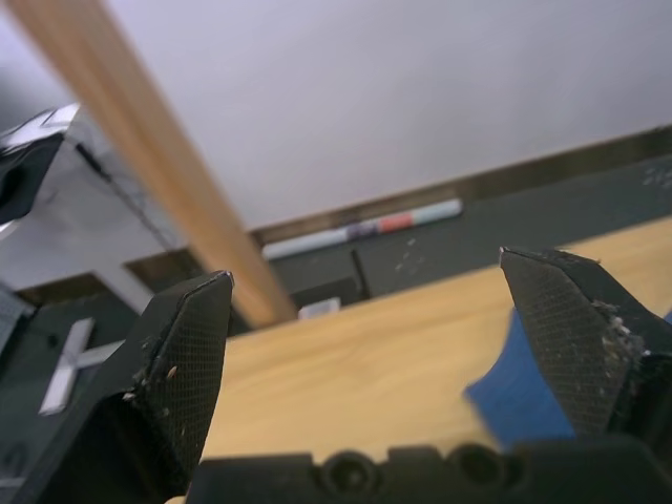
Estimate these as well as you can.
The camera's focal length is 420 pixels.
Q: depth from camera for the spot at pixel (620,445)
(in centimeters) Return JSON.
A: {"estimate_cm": 5.3}
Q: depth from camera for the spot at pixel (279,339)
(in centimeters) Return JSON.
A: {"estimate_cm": 31.6}
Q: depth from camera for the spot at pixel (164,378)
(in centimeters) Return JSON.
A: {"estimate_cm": 6.8}
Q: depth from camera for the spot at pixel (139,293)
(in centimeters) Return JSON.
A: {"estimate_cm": 98.9}
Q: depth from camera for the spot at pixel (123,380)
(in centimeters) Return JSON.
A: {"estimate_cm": 6.5}
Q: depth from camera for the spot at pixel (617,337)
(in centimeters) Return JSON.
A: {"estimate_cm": 6.5}
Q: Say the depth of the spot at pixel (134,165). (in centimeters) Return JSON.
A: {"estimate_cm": 25.4}
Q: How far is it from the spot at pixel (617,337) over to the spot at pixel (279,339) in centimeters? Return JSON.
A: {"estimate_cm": 27.2}
